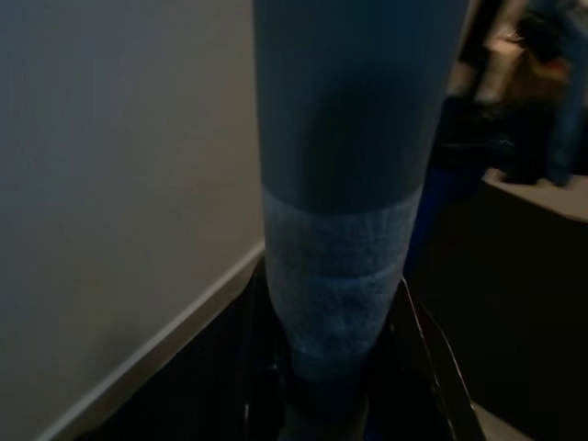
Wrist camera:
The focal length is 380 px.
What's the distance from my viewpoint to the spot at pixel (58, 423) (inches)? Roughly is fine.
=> 23 in
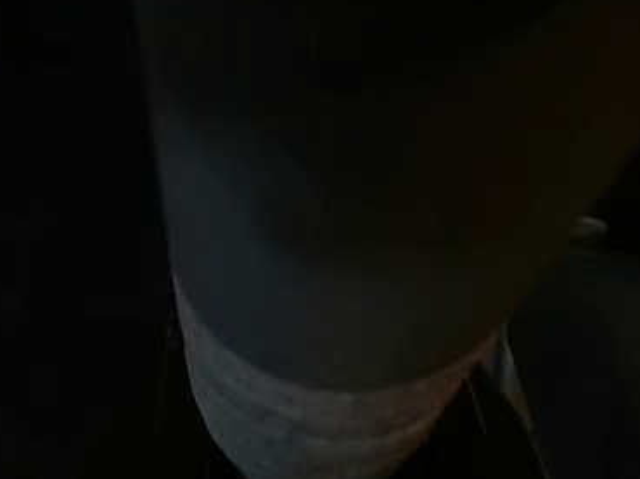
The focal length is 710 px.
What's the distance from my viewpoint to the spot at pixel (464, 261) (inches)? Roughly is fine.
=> 2 in
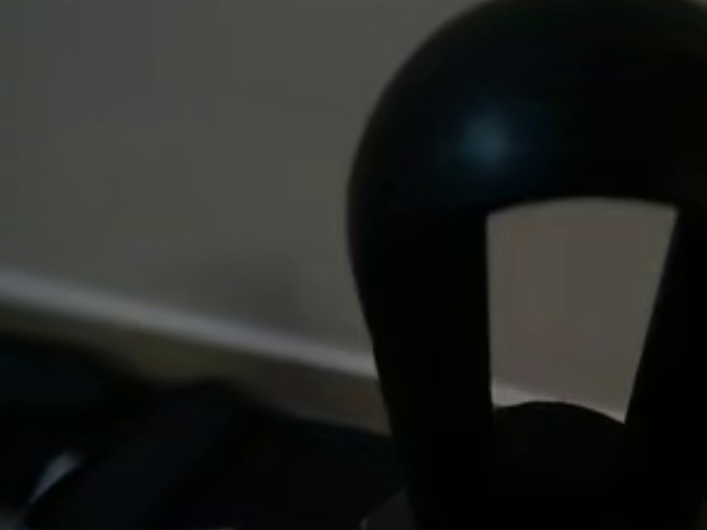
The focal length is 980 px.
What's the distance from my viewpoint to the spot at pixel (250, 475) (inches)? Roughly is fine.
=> 31 in
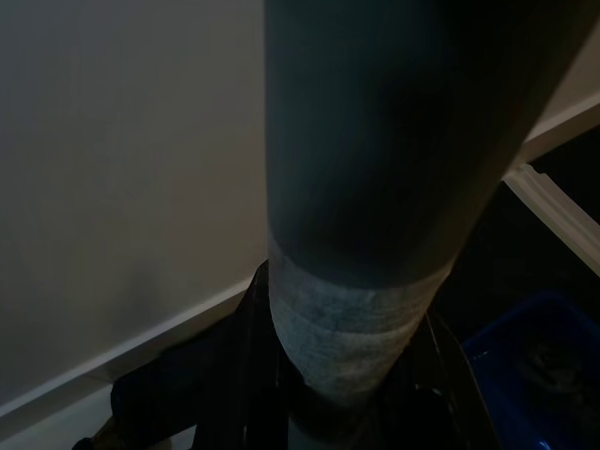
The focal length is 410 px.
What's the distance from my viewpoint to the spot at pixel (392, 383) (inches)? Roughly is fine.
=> 3 in
